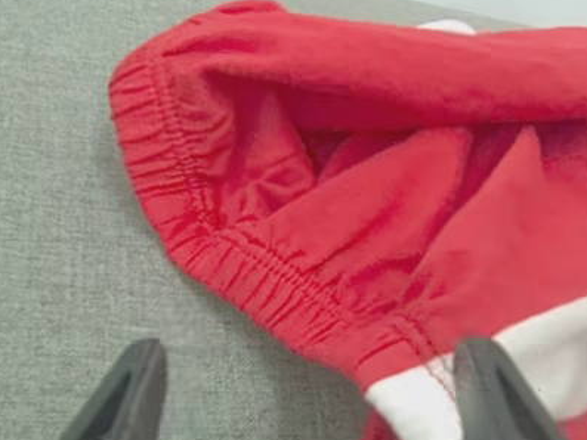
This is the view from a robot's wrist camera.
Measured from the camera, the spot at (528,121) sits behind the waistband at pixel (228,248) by thirty-nine millimetres.
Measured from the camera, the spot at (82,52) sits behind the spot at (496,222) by ninety-two millimetres.
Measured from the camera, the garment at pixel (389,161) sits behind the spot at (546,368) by fifty-four millimetres.
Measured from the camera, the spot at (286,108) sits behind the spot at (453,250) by forty-two millimetres.
